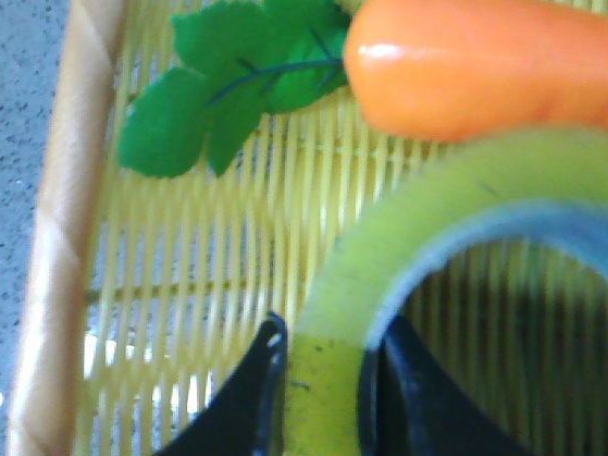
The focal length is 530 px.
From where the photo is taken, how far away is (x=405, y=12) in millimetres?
133

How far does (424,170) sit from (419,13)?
53 mm

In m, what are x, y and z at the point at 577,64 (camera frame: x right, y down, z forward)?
(0.067, -0.040, 0.129)

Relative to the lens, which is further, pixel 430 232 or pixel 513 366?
pixel 513 366

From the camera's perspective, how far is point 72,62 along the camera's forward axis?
4.87 inches

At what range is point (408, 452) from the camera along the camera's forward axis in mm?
81

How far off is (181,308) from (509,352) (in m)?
0.09

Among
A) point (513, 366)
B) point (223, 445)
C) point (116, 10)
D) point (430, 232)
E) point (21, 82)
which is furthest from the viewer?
point (21, 82)

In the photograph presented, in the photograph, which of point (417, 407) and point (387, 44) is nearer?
point (417, 407)

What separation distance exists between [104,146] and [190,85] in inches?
1.00

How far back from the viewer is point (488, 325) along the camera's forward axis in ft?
0.51

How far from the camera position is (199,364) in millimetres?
148

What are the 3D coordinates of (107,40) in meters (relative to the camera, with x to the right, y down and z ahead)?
(-0.046, -0.044, 0.127)

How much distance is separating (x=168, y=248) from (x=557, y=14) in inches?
4.57

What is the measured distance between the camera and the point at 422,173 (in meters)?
0.10

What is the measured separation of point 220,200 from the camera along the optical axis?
15.5cm

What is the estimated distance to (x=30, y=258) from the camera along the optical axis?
12.0 cm

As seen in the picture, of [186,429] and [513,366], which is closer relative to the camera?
[186,429]

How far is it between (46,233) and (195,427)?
6.5 cm

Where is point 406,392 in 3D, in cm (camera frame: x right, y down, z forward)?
(1.6, 2.6, 8.5)

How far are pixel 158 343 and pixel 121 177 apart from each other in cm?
4.3

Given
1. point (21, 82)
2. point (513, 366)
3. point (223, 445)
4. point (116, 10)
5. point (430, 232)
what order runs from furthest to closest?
1. point (21, 82)
2. point (513, 366)
3. point (116, 10)
4. point (430, 232)
5. point (223, 445)

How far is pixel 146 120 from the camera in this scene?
0.13 m
